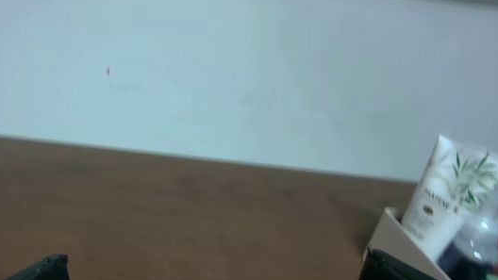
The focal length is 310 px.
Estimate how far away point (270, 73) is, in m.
0.583
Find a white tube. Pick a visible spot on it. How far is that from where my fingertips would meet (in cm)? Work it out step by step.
Where the fingertips would meet: pixel (207, 268), depth ≈ 9.5 cm
White tube: pixel (466, 170), depth ≈ 31.6 cm
Ahead = object depth - fingertip depth = 31.6 - 9.5 = 22.1 cm
Right of the fingertips ≈ 26.8 cm
Down from the fingertips ≈ -2.3 cm
Total distance = sqrt(ahead^2 + right^2 + down^2) = sqrt(22.1^2 + 26.8^2 + (-2.3)^2) = 34.8 cm
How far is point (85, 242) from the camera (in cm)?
41.9
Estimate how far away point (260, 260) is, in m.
0.426
